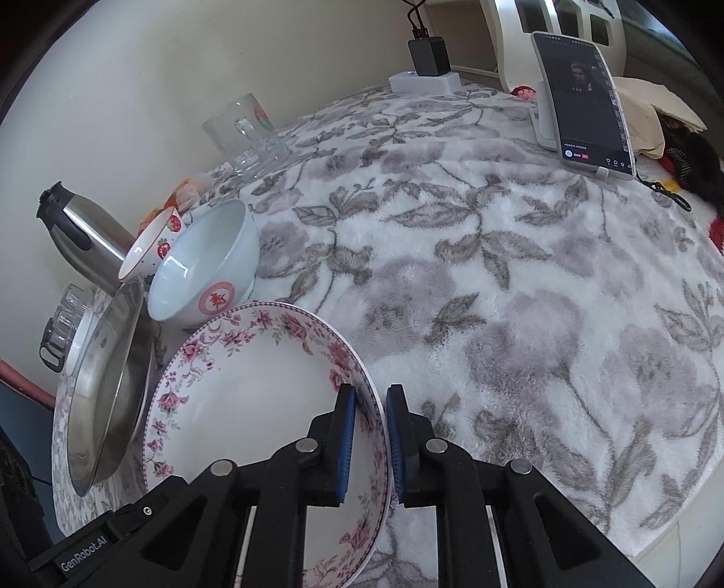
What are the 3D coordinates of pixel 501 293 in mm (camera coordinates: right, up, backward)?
(71, 13, -136)

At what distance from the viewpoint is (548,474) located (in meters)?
0.088

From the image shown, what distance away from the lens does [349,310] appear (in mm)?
165

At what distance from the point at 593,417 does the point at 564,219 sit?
125 millimetres

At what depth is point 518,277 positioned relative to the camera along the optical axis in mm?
136

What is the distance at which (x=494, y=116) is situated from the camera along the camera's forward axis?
0.226m

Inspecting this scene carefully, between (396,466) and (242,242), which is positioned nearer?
(396,466)

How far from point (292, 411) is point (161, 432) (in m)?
0.113

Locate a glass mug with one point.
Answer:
(246, 135)

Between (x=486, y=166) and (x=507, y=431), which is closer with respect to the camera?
(x=507, y=431)

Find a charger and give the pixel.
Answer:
(428,52)

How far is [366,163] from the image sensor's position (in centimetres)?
23.9

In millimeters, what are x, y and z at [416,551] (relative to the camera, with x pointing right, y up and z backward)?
(22, -105, -91)

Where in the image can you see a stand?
[545,117]

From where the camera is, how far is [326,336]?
134 millimetres

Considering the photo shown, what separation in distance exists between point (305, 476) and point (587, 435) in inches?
4.70

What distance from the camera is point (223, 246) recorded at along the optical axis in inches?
8.29

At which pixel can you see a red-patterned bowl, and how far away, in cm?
[151, 246], 21.9 cm

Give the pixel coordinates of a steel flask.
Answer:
[81,230]

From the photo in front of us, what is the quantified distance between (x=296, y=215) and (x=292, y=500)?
23.0cm

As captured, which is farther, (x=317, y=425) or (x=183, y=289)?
(x=183, y=289)

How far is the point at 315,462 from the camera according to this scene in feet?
0.239
